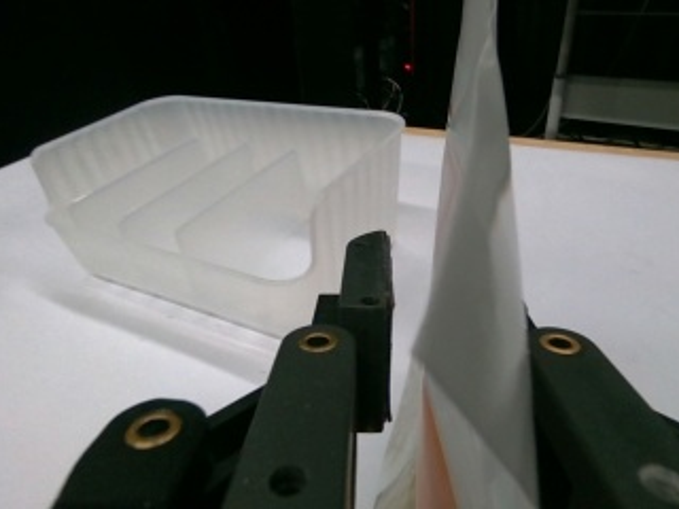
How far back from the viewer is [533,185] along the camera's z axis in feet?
1.272

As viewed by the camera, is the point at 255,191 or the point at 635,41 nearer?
the point at 255,191

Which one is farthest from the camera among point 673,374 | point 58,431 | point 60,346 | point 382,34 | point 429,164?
point 382,34

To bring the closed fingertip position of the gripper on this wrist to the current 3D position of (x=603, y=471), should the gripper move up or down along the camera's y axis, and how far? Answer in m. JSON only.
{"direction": "down", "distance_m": 0.017}

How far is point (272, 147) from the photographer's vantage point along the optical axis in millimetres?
364

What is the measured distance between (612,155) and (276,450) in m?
0.465

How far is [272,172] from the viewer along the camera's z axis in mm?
332

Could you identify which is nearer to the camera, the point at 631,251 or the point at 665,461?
the point at 665,461

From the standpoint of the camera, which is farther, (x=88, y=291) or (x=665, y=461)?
(x=88, y=291)

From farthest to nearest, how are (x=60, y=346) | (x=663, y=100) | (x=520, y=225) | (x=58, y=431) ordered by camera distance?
(x=663, y=100), (x=520, y=225), (x=60, y=346), (x=58, y=431)

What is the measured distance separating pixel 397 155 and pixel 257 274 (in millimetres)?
129

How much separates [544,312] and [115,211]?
0.985 feet

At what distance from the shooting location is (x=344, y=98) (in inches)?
68.99

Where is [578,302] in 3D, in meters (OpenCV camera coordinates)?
(0.145, 0.029, 0.270)

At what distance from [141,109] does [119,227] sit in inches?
5.61

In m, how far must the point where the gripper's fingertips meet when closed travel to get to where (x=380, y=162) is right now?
0.176

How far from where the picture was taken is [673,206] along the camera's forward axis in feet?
1.107

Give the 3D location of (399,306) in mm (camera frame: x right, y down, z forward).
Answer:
(38, 33, 288)

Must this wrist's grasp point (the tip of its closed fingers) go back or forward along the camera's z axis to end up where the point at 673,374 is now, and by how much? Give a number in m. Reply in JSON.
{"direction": "forward", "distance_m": 0.109}

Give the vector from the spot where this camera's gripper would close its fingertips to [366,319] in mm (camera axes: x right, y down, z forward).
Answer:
(-12, 5, -31)

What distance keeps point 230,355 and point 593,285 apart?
0.227m

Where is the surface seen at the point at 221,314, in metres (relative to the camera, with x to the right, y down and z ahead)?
(-0.072, 0.037, 0.292)

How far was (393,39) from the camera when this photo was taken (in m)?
1.973

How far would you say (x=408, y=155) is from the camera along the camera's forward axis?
46.5cm

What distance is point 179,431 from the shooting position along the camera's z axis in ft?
0.196

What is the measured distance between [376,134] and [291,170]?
0.072 m

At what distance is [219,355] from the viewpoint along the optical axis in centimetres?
27.5
